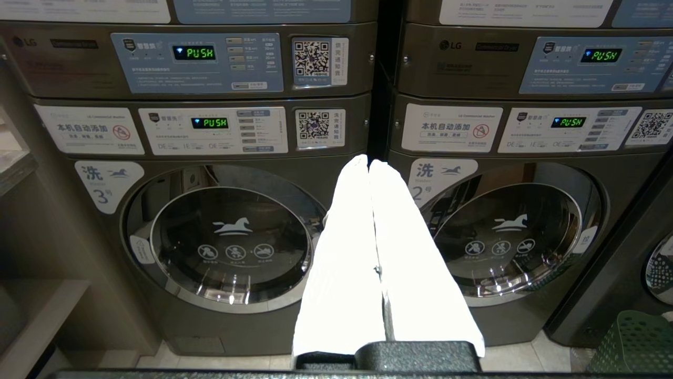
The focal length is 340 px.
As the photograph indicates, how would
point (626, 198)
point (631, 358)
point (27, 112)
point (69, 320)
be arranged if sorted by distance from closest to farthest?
point (27, 112), point (626, 198), point (631, 358), point (69, 320)

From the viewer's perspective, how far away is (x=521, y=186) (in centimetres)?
83.2

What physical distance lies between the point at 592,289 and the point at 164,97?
135.1cm

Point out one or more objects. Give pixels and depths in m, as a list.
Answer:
- green laundry basket [635,341]: 1.040 m

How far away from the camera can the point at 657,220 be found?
2.986 ft

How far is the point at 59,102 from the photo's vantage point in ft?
2.148

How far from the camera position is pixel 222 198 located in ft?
2.709

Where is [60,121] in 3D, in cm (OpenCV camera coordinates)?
(-54.2, -14.3, 68.2)

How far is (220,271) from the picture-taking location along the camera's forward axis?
99.3 centimetres

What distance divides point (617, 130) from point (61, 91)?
1.119 meters

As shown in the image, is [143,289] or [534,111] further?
[143,289]

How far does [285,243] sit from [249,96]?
0.426 m

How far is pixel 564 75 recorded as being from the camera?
0.643 meters

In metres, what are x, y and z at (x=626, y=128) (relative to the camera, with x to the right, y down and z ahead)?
(0.626, -0.138, 0.729)

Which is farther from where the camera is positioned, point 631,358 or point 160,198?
point 631,358

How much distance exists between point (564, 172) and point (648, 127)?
0.178m

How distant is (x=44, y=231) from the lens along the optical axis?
0.882 metres

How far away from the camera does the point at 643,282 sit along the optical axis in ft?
3.458
